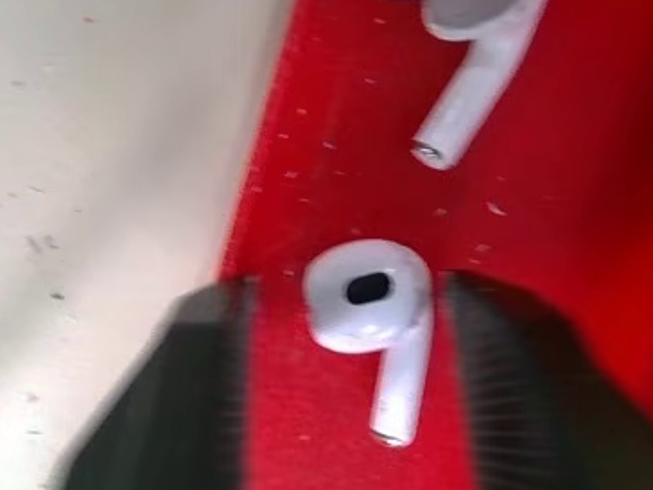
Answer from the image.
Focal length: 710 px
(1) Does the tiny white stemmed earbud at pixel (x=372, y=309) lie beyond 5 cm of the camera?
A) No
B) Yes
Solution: B
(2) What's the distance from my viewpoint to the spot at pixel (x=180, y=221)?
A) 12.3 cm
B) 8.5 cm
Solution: A
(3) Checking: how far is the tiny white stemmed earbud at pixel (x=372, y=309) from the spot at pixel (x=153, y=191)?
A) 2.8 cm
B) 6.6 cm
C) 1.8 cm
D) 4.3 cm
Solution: D
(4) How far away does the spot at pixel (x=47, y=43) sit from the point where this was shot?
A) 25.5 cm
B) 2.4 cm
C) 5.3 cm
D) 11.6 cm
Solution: D
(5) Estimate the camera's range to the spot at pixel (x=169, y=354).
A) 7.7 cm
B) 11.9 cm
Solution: A
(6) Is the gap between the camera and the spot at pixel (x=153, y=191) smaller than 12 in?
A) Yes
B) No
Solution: A
